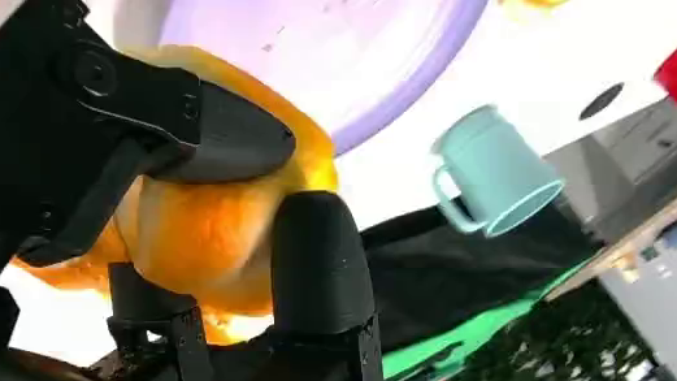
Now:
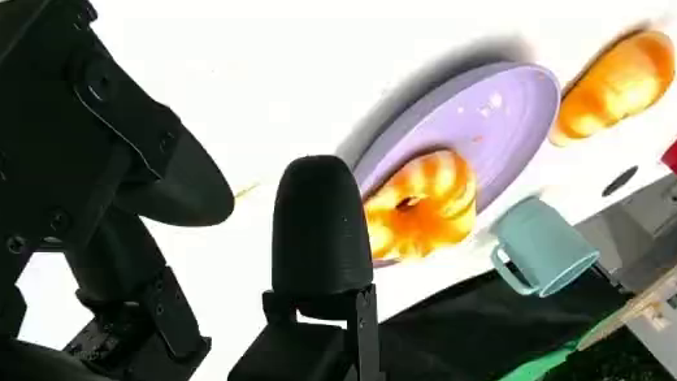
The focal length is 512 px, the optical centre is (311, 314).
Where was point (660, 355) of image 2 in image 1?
[628, 307]
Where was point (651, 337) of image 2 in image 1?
[622, 290]
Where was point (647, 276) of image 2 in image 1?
[623, 225]
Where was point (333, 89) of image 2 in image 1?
out of view
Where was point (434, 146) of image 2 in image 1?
out of view
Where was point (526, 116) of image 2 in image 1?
out of view
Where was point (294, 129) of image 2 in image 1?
out of view
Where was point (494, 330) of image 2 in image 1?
[451, 275]
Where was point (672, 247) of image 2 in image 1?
[653, 194]
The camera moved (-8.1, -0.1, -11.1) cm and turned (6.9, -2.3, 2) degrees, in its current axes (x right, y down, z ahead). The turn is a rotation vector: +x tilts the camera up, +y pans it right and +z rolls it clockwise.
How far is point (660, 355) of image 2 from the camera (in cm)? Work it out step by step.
In image 1: (628, 307)
Lens distortion: small
With the camera's turn undone = (628, 307) rotated by (-6.9, 2.3, -2) degrees = (659, 358)
Disparity in y = 358 - 355 = 3 px, too small to triangulate
Depth by eye ≈ 239.7 cm
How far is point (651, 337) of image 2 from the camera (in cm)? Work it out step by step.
In image 1: (622, 290)
Lens distortion: small
With the camera's turn undone = (622, 290) rotated by (-6.9, 2.3, -2) degrees = (651, 340)
Disparity in y = 340 - 337 = 3 px, too small to triangulate
Depth by eye ≈ 239.1 cm
